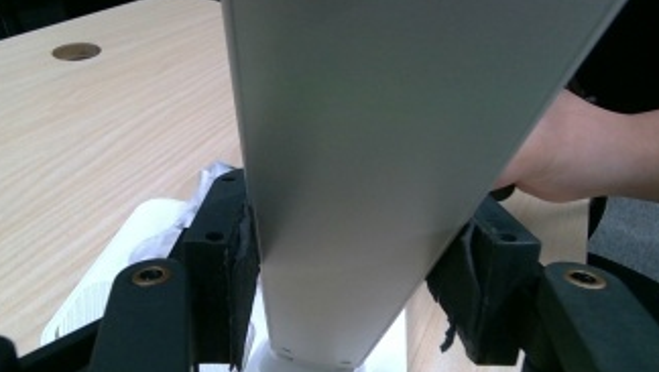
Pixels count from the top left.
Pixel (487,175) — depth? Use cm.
Depth: 6.9 centimeters.
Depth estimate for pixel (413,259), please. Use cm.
9.3 centimeters from the camera.
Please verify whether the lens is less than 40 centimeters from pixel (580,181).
Yes
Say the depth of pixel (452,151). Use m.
Approximately 0.065 meters.
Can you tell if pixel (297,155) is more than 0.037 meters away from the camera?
Yes
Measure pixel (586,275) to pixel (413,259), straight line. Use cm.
The distance is about 3.1 centimeters.
